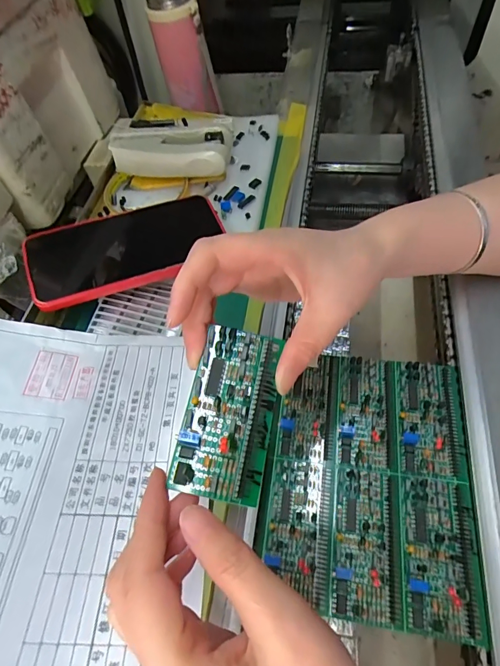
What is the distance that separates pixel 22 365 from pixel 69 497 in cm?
10.4

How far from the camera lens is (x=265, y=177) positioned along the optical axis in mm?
397

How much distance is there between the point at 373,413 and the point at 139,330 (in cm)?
18.8

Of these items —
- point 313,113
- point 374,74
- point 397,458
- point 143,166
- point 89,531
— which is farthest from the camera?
point 374,74

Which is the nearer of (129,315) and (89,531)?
(89,531)

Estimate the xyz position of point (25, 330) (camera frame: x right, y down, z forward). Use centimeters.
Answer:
(-17.0, -0.2, 30.7)

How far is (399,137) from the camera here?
0.61 m

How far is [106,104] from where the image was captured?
55.4 cm

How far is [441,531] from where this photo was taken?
0.794 ft

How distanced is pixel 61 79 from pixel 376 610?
1.953ft

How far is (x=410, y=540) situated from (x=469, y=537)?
35 millimetres

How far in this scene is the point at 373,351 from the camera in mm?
434

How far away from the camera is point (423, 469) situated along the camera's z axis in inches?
10.33

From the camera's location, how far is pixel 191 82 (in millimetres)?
527

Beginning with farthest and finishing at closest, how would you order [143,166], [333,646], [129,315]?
[143,166] → [129,315] → [333,646]

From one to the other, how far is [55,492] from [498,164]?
0.85 metres

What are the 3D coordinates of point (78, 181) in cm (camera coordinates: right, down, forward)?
(-23.5, -20.8, 55.3)

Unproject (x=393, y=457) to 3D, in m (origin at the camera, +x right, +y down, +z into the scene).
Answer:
(0.096, 0.083, 0.269)

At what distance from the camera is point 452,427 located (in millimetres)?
275

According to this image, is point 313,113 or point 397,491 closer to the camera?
point 397,491

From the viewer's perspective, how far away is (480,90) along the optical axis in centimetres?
63.9

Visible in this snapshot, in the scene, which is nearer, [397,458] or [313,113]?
[397,458]

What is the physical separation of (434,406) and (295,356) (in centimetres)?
13.8
